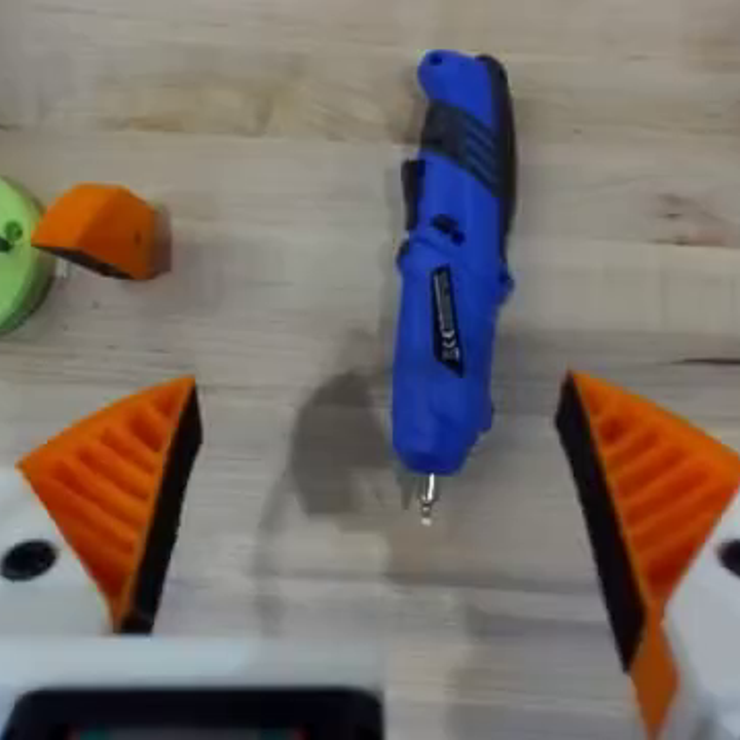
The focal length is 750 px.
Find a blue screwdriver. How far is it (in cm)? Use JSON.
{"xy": [457, 181], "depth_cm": 35.4}
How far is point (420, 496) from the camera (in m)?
0.381
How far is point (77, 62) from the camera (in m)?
0.402
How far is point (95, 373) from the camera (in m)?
0.393
